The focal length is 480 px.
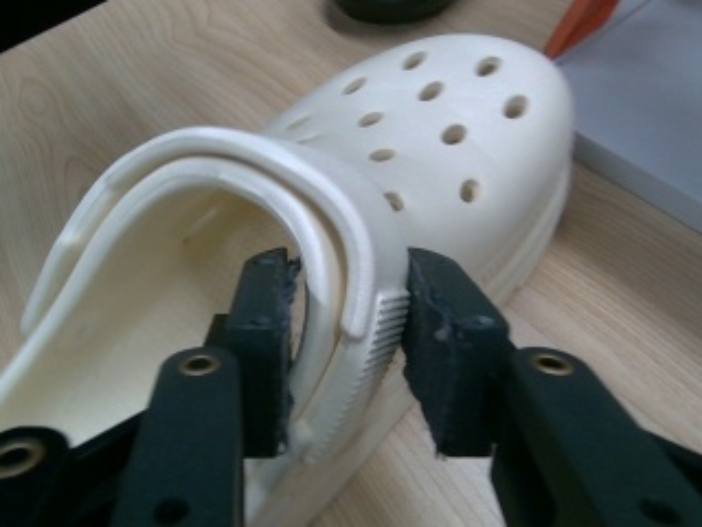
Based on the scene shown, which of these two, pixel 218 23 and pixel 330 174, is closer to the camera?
pixel 330 174

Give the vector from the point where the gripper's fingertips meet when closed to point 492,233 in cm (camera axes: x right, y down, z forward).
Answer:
(3.7, -1.4, 1.1)

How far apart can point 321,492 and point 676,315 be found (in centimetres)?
13.6

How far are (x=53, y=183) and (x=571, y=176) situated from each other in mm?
253

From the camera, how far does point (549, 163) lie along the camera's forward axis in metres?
0.139

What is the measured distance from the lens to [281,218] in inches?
3.70

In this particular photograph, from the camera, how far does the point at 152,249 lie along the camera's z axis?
0.455 ft

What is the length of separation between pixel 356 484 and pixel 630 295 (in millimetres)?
118

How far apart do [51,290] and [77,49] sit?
24.4 cm

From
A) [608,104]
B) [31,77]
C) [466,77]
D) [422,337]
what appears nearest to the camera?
[422,337]

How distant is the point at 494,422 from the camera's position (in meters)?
0.075

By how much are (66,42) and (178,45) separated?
0.089 metres

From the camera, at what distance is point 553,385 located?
0.221 ft

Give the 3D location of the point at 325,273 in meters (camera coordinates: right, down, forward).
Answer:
(-0.005, 0.002, 0.089)

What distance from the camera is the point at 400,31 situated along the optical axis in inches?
10.83

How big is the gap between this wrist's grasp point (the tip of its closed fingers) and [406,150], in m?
0.041

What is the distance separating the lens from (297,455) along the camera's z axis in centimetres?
9.0

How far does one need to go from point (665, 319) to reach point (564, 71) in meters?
0.123

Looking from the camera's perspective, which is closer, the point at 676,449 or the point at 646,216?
the point at 676,449

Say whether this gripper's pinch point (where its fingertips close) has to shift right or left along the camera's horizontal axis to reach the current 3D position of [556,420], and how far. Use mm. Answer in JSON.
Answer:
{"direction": "right", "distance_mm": 26}

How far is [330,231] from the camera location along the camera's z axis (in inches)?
3.64

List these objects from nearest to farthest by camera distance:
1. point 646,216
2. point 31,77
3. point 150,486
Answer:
point 150,486, point 646,216, point 31,77

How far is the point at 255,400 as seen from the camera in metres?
0.075

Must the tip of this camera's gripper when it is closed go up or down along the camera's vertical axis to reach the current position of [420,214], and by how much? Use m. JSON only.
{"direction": "up", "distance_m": 0.017}

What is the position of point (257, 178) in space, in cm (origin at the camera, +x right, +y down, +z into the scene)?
(-1.9, -1.7, 9.5)

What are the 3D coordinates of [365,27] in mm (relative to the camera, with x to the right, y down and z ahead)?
(8, -139, 281)

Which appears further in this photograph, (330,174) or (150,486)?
(330,174)
